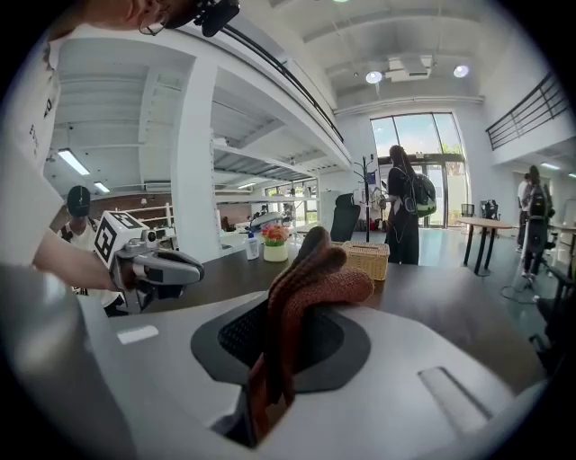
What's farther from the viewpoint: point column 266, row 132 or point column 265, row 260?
point column 266, row 132
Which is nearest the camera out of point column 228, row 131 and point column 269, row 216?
point column 269, row 216
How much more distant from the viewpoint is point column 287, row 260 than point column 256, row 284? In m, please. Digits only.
0.22
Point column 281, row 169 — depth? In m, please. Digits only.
1.93
